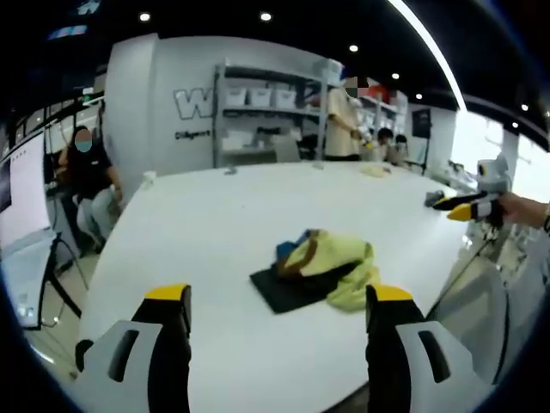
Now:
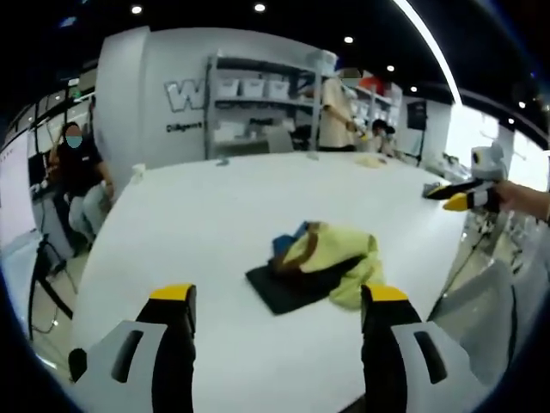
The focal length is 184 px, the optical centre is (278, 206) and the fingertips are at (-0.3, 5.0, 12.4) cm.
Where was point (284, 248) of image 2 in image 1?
[285, 253]
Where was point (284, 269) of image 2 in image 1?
[285, 272]
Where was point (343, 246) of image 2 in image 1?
[340, 252]
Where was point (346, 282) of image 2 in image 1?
[342, 286]
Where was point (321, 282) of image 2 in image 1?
[320, 285]
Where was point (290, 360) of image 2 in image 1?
[288, 356]
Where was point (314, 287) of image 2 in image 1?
[313, 290]
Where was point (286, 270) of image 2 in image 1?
[287, 274]
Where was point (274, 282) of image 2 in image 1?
[276, 285]
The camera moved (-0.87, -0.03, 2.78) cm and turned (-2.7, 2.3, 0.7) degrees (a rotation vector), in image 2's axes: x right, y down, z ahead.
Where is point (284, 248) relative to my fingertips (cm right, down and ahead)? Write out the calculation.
In image 1: (285, 253)
Lens distortion: small
Without the rotation = (285, 253) rotated by (2.7, -2.3, -0.7) degrees = (278, 244)
Shift in x = 278 - 284 = -6 px, too small to triangulate
Depth ~ 37.0 cm
Right of the camera ~ 1.0 cm
Down from the camera ~ 8.5 cm
Offset = (right, down, depth) - fingertips = (1.0, 8.5, 37.0) - (-0.3, 5.0, 12.4) = (1.3, 3.5, 24.6) cm
Would the fingertips close on that exact spot? no
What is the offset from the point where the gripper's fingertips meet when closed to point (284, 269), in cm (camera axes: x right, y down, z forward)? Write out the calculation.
In image 1: (285, 272)
Lens distortion: small
Without the rotation = (285, 272) rotated by (2.7, -2.3, -0.7) degrees = (278, 262)
Shift in y = 262 - 269 = -7 px, too small to triangulate
Depth ~ 31.1 cm
Right of the camera ~ 1.0 cm
Down from the camera ~ 11.0 cm
Offset = (right, down, depth) - fingertips = (1.0, 11.0, 31.1) - (-0.3, 5.0, 12.4) = (1.3, 6.0, 18.7) cm
Would the fingertips close on that exact spot? no
